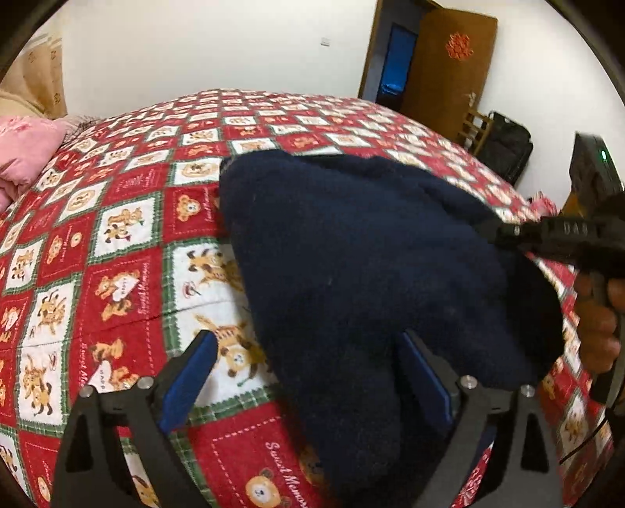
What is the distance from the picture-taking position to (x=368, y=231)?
14.2 cm

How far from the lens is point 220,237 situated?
8.52 inches

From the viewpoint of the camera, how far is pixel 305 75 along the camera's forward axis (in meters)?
1.525

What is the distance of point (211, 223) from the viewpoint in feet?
0.743

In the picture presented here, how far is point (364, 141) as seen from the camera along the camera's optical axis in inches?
17.53

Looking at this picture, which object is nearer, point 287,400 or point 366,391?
point 366,391

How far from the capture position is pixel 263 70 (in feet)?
4.478

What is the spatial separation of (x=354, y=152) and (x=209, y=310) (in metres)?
0.359

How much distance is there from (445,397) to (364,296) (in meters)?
0.065

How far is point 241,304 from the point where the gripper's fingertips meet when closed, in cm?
6.3

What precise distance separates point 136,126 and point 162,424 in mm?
785

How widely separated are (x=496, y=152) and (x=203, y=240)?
2.238 m

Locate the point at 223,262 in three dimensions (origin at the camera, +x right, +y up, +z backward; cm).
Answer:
(-7.0, 0.4, -19.7)

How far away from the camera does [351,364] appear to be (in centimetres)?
10.3

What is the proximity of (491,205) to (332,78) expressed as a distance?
6.514 ft

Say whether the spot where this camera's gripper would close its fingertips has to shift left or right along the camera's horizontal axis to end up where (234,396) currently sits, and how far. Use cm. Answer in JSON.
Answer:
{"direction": "left", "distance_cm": 4.2}

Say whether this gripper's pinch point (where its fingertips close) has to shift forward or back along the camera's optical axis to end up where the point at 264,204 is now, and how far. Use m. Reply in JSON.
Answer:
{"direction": "forward", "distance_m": 0.030}

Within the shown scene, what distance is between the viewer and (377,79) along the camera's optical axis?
299.8 centimetres

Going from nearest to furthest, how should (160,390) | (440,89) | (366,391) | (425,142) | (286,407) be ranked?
(160,390) < (366,391) < (286,407) < (425,142) < (440,89)

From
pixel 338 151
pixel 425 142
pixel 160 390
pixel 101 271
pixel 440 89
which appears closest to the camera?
pixel 160 390

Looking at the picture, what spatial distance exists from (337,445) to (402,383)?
4.2cm

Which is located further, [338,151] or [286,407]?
[338,151]

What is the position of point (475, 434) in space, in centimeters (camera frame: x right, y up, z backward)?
(4.7, -4.6, -4.0)

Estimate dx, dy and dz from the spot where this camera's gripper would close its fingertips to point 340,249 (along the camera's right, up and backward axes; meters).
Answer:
(0.020, 0.044, -0.002)

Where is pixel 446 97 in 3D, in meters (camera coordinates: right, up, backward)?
(1.440, 1.725, -1.664)

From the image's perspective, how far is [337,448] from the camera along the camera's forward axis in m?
0.086

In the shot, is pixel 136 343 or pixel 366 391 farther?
pixel 136 343
